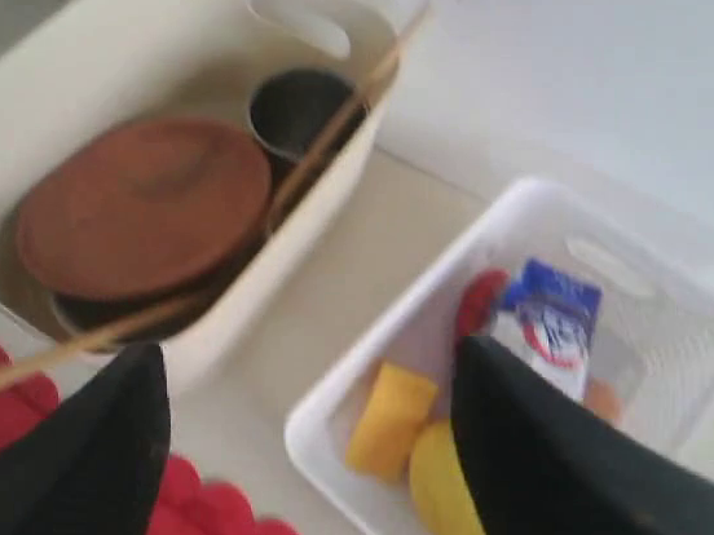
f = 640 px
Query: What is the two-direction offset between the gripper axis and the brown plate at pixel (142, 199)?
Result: 9.3 centimetres to the left and 5.5 centimetres down
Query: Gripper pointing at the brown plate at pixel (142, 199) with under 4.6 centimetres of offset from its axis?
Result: no
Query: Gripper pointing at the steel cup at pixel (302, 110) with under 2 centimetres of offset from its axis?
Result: yes
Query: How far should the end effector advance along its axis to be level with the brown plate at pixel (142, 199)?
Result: approx. 25.7 centimetres
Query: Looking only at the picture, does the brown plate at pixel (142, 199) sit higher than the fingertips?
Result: yes
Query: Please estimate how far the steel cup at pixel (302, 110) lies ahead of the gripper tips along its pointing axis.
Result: approx. 29.6 centimetres
